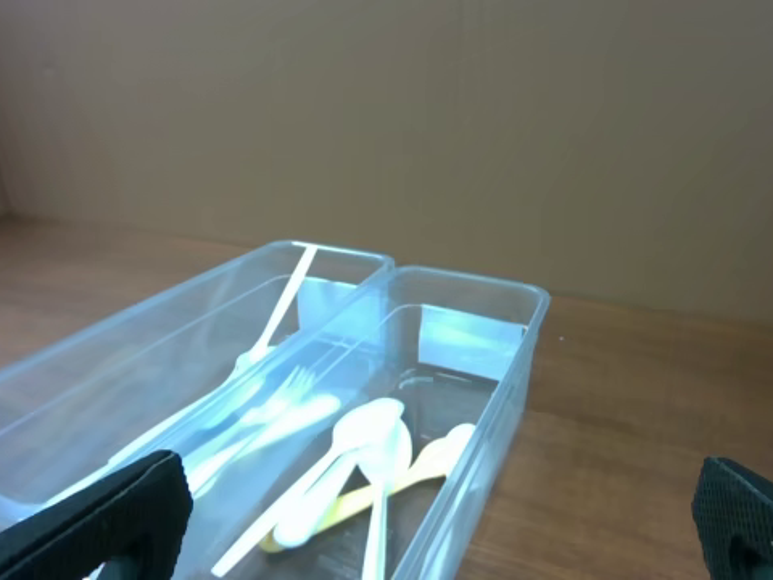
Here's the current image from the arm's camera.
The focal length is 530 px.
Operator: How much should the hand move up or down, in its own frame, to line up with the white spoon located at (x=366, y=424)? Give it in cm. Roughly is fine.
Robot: In the gripper's own frame, the vertical correction needed to align with the white spoon located at (x=366, y=424) is 17 cm down.
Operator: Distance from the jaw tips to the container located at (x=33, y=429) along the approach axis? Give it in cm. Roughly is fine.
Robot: Approx. 19 cm.
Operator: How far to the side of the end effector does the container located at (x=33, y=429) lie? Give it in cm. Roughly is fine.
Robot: 26 cm left to line up with the container located at (x=33, y=429).
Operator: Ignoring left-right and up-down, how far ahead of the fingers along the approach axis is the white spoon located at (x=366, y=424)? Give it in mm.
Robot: Estimated 228 mm.
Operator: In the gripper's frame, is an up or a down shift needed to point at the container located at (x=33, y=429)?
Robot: To aim directly at the container located at (x=33, y=429), the end effector must shift, in its own frame, down.
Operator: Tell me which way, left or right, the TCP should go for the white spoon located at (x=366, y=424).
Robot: I'd say left.
